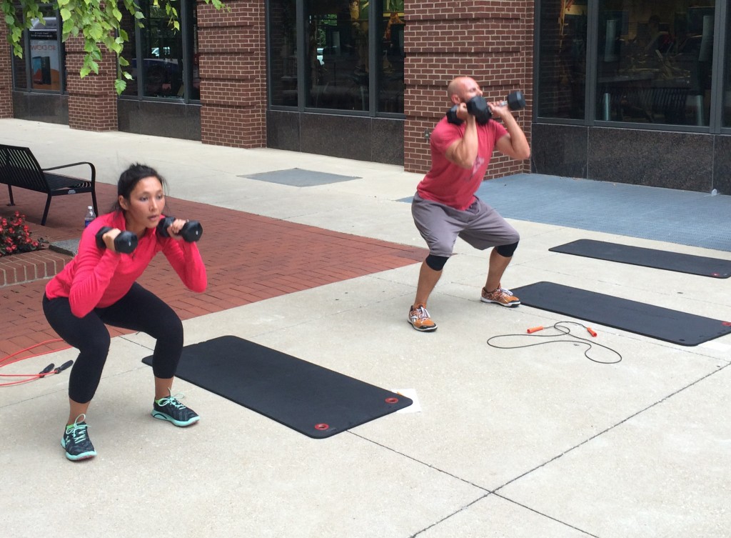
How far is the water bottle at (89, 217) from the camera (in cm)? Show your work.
Edge pixels: (92, 206), (87, 226)
Real size ≈ 19.2 cm
Size in the image = sqrt((92 - 87)^2 + (226 - 206)^2) = 21 px
Focal length ≈ 940 px
Distance from the camera = focal length * real size / size in the image = 940 * 19.2 / 21 = 859.4 cm
